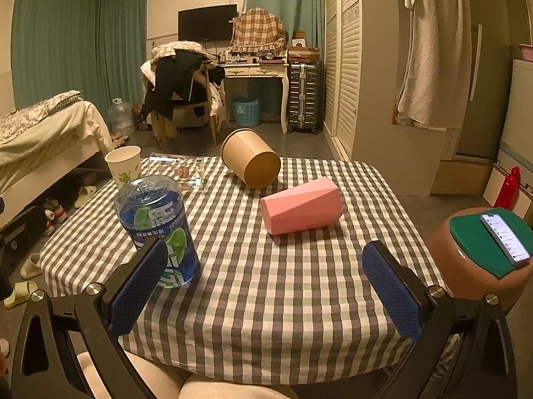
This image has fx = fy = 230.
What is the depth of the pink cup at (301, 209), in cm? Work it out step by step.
Real size ≈ 5.8 cm
Edge pixels: (297, 186), (306, 230)
Size in pixels = √((306 - 297)² + (230 - 186)²) = 45 px
Depth = focal length × real size / size in pixels = 230 × 5.8 / 45 = 29.6 cm
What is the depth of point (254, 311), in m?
0.198
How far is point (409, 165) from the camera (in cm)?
118.3
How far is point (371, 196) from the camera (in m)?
0.369
